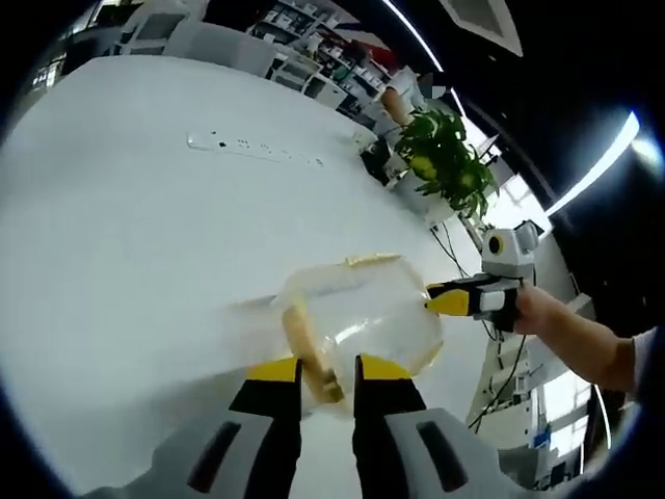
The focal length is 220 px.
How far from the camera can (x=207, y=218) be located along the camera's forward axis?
0.192 metres

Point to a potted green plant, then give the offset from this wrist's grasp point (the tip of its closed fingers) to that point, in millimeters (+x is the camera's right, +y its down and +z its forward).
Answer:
(448, 156), offset (333, -332, 378)

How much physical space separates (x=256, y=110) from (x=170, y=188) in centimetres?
32.8

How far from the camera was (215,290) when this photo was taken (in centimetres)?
16.5

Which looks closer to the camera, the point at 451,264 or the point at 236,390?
the point at 236,390

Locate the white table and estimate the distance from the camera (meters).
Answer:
(156, 239), 0.146 meters

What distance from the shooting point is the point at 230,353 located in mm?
145

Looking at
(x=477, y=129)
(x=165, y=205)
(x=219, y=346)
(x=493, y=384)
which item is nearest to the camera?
(x=219, y=346)

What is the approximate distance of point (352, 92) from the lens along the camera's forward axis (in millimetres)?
3888

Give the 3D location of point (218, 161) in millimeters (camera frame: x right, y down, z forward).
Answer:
(-145, -125, 241)

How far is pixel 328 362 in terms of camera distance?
0.353 feet

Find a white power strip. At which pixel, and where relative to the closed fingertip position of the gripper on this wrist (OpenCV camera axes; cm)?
(249, 148), offset (-12.2, -22.1, 17.3)

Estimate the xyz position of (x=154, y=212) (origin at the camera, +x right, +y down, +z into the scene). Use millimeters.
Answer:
(-165, -42, 154)

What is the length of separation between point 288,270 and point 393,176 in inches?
22.67

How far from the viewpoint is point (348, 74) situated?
2.919 m

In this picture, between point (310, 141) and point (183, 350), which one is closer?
point (183, 350)

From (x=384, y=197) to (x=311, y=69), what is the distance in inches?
111.42

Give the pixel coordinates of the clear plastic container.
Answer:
(374, 312)

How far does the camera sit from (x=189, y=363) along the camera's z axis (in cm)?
12.0

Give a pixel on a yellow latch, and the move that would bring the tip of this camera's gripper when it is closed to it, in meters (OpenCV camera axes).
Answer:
(312, 348), offset (-0.007, -0.002, -0.016)

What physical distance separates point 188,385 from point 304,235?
0.689 feet

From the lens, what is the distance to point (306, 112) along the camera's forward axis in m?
0.576
